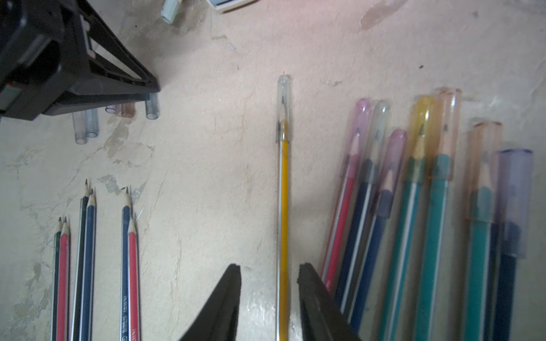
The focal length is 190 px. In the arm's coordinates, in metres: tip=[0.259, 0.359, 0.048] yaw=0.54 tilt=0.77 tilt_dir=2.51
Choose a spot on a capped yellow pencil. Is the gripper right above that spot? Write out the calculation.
Capped yellow pencil: at (284, 222)
Going straight down, the gripper lands at: (286, 265)
Offset right in the picture ≈ -0.001 m
Offset up in the picture ≈ 0.025 m
Picture right, in the arm's axes = (cos(yaw), sin(yaw)) = (cos(0.54), sin(0.54)) = (0.858, 0.514)
Picture up, in the arm's axes = (-sin(yaw), cos(yaw)) = (-0.514, 0.858)
Move = offset right * picture right + offset up * picture up = -0.001 * (0.858, 0.514) + 0.025 * (-0.514, 0.858) = (-0.014, 0.021) m
Target = tip + move = (0.259, 0.359) + (-0.014, 0.021) = (0.245, 0.380) m
Distance to move = sqrt((-0.014)^2 + 0.021^2) = 0.025 m
Lined up (within 0.02 m)? 0.025 >= 0.02, so no
